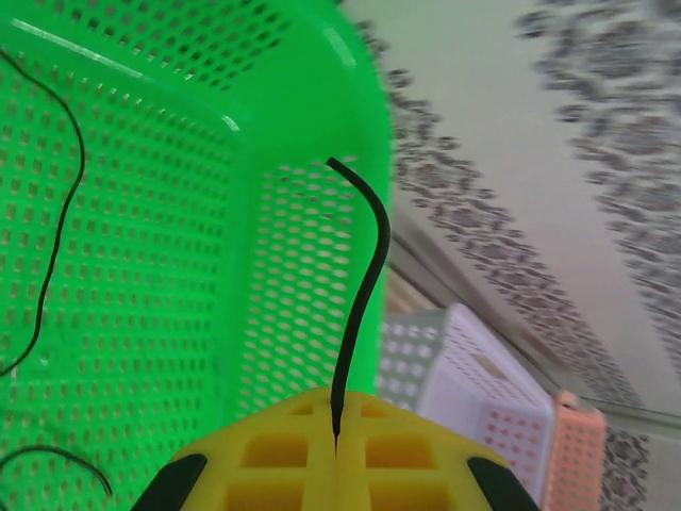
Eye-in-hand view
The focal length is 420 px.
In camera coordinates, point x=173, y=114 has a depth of 241 millimeters.
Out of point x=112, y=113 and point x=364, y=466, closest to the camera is point x=364, y=466.
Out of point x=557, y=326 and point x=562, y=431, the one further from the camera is point x=562, y=431.
